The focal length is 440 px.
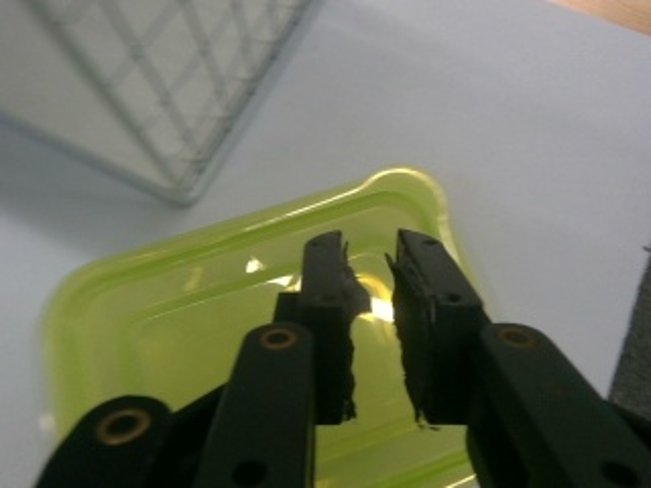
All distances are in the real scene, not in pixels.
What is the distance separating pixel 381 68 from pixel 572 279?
5.77 inches

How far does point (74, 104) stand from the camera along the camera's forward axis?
0.221 metres

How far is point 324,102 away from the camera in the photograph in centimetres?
23.6

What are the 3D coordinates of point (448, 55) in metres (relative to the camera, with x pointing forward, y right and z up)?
(0.242, 0.068, 0.104)

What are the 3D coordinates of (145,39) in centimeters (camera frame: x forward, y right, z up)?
(23.2, -9.4, 10.7)

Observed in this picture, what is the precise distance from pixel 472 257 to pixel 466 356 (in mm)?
141

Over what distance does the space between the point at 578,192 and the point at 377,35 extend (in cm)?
13.7

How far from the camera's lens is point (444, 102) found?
235mm

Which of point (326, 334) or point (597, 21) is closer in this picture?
point (326, 334)

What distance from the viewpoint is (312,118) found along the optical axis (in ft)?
0.764

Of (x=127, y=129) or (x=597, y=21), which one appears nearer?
(x=127, y=129)

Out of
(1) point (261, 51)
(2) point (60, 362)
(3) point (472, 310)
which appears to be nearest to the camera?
(3) point (472, 310)

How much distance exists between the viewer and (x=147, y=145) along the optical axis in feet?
0.699

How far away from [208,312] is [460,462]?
12.9cm

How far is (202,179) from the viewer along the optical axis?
8.64 inches

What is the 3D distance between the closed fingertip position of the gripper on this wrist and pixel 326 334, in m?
0.036

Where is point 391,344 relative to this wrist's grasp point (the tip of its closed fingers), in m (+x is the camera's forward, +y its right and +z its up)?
(0.088, 0.019, -0.037)

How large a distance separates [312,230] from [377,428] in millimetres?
94

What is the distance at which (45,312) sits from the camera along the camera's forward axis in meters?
0.203

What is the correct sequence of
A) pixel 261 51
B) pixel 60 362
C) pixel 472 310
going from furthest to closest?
pixel 261 51 > pixel 60 362 > pixel 472 310

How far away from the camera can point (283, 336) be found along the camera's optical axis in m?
0.076

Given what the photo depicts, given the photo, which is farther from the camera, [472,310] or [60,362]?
[60,362]

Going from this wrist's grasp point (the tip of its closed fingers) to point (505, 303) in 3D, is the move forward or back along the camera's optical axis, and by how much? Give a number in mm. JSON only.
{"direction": "forward", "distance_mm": 92}

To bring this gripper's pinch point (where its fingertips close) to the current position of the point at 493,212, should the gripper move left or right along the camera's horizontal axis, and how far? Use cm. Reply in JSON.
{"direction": "right", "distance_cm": 7.3}

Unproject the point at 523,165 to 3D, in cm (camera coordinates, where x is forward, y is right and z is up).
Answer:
(22.6, 10.2, 4.0)

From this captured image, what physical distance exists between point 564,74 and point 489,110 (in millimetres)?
50

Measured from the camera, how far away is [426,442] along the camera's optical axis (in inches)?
7.44
